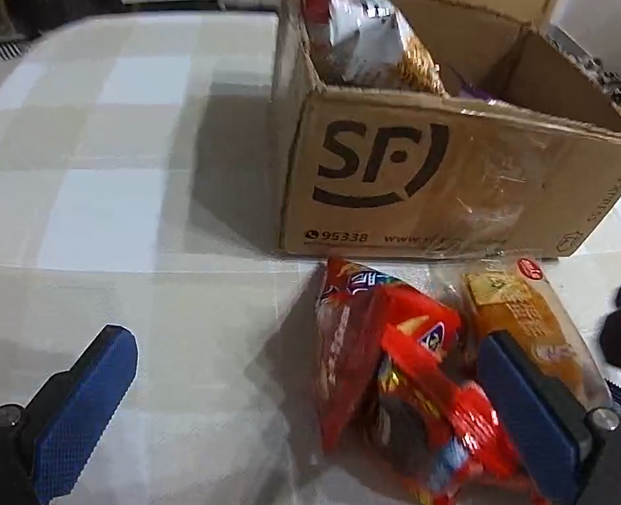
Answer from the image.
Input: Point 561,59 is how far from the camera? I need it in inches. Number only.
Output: 11.0
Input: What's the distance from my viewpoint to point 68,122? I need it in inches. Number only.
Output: 12.9
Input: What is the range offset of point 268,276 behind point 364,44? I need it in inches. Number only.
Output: 1.7
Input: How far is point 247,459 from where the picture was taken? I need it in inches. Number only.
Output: 8.1
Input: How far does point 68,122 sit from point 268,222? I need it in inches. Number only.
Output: 9.0
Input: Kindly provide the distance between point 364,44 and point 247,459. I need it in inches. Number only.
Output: 10.2
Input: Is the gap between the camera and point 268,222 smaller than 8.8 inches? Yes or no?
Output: No
